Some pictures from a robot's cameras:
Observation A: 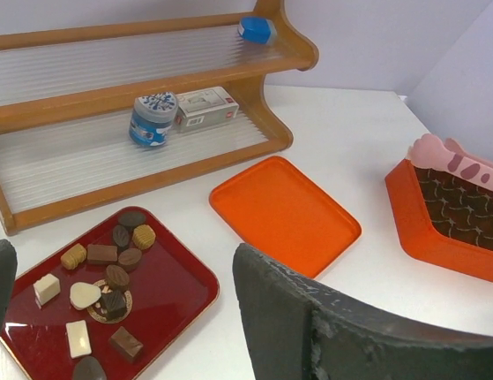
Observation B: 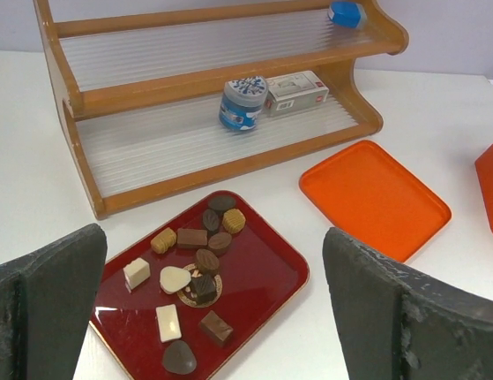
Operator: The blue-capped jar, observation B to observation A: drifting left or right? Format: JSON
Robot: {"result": "left"}
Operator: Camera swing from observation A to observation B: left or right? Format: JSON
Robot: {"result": "left"}
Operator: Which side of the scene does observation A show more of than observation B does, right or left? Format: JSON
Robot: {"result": "right"}
